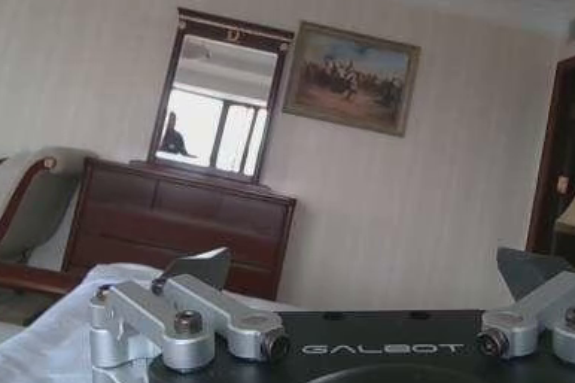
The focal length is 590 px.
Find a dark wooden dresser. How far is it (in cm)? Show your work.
Position in the image: (143, 213)
Edges: (76, 213), (287, 242)
Size in the image = sqrt((287 - 76)^2 + (242 - 213)^2) = 213 px
Real size ≈ 113.9 cm
Depth = focal length * real size / size in the image = 590 * 113.9 / 213 = 315.5 cm
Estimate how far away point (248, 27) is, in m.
3.689
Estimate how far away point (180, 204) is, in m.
3.180
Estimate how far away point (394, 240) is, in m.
3.775
